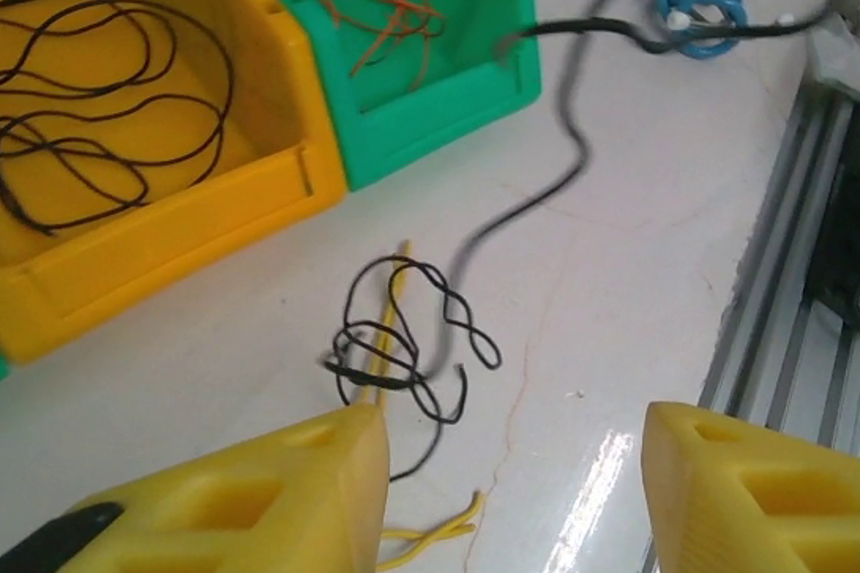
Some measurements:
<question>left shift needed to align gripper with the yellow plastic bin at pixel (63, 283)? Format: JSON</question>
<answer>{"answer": true}</answer>
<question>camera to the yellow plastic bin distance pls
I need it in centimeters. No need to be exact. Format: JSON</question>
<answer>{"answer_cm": 18}</answer>
